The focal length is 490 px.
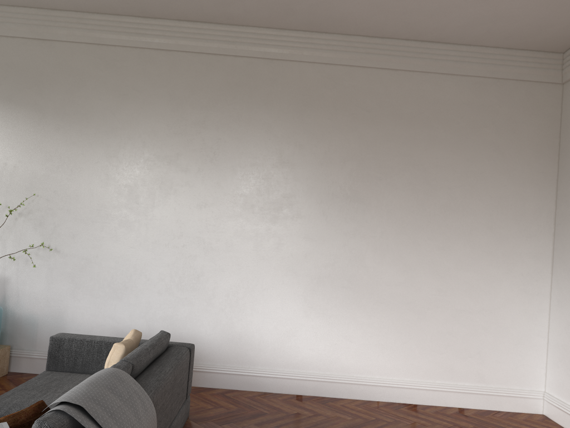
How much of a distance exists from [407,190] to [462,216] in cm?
68

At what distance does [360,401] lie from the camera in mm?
5279

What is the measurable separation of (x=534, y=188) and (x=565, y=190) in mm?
303

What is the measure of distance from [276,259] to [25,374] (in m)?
2.93

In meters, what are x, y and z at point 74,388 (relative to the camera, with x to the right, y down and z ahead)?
(-1.06, 0.82, 2.48)

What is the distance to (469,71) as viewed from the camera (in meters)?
5.51

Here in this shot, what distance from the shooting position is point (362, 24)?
206 inches

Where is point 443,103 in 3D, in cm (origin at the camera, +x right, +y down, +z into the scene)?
(177, -135, 552)

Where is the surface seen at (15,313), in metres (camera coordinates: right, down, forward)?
(-2.93, 0.96, 5.37)

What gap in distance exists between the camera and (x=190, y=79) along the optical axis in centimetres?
549

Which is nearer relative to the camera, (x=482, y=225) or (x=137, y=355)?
(x=137, y=355)

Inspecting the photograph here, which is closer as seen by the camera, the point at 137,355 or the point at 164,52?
the point at 137,355

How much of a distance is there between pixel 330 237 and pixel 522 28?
2906 mm

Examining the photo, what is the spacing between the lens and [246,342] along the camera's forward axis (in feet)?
17.7

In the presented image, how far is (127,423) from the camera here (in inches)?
98.2

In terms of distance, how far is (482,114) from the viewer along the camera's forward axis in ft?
18.1

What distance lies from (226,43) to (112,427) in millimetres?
4324

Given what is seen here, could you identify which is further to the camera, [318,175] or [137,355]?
[318,175]

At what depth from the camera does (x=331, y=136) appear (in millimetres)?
5488

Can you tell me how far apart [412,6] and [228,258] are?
3159mm

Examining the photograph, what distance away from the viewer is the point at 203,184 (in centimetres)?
545
